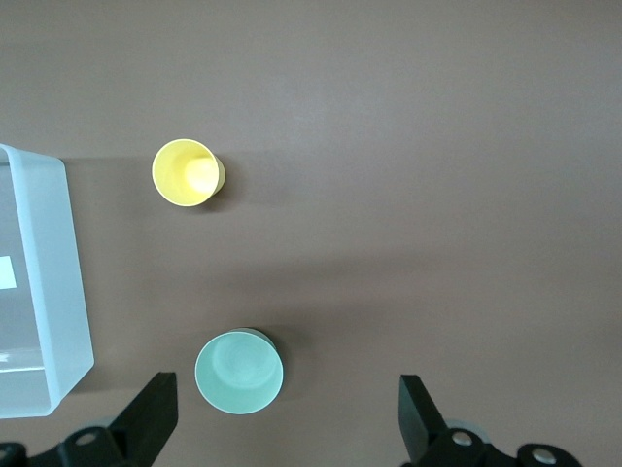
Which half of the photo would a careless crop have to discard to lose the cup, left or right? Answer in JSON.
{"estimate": "left"}
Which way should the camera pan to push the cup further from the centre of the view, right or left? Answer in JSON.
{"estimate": "right"}
